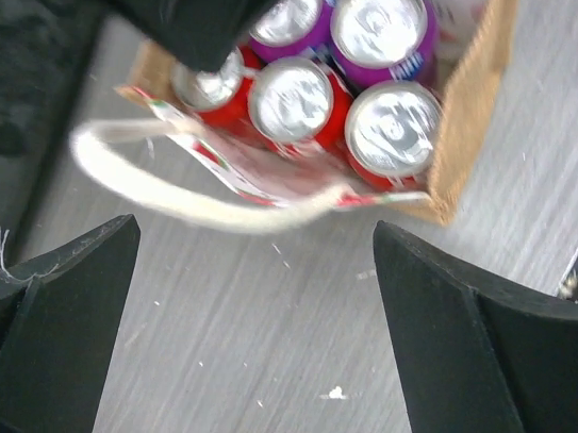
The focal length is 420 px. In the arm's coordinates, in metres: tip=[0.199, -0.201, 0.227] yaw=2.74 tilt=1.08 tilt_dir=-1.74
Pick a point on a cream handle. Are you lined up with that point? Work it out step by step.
Cream handle: pixel (165, 194)
Spot straight below the gripper: (360, 237)
Error right in the picture: about -0.019 m
Error up in the picture: about 0.009 m
Picture right, in the arm's axes = (cos(yaw), sin(yaw)) = (cos(2.74), sin(2.74)) = (-0.920, 0.391)
Picture up, in the arm's axes = (-sin(yaw), cos(yaw)) = (-0.391, -0.920)
Move = error right * picture right + error up * picture up = -0.019 * (-0.920, 0.391) + 0.009 * (-0.391, -0.920) = (0.014, -0.016) m
Target = tip + move = (0.199, -0.201) + (0.014, -0.016) = (0.213, -0.217) m
Length of the move = sqrt(0.014^2 + (-0.016)^2) = 0.021 m
Lined up (within 0.02 m)? 0.021 >= 0.02, so no
